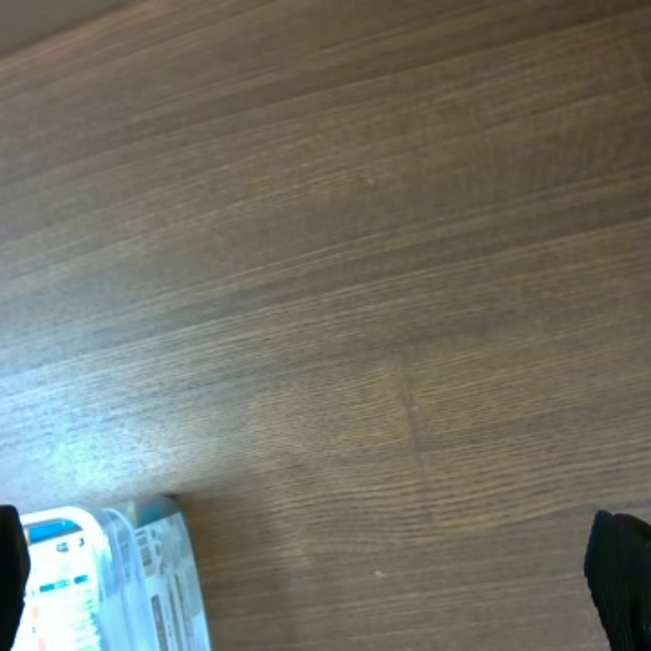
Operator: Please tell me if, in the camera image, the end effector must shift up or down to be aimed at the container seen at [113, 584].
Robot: down
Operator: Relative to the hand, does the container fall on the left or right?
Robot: left
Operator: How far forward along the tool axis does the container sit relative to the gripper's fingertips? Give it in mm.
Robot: around 124 mm
